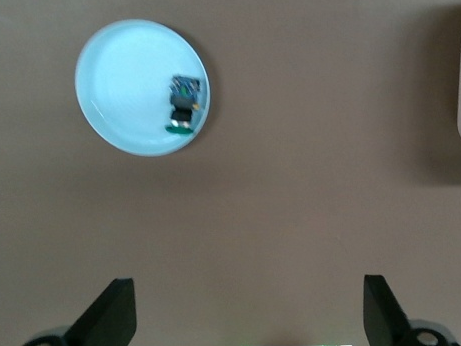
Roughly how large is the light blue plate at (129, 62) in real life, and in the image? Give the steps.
Actual size ≈ 18.7 cm
Edge pixels: (142, 20), (142, 155)
Apparent size = 155 - 20 = 135 px
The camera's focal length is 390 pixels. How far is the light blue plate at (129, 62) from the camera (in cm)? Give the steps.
Distance from the camera = focal length * actual size / apparent size = 390 * 18.7 / 135 = 54.0 cm
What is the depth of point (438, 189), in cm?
57.3
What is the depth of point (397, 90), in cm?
53.6
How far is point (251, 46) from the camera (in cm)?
52.8
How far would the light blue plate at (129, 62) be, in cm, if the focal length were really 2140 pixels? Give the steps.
Distance from the camera = focal length * actual size / apparent size = 2140 * 18.7 / 135 = 296.4 cm
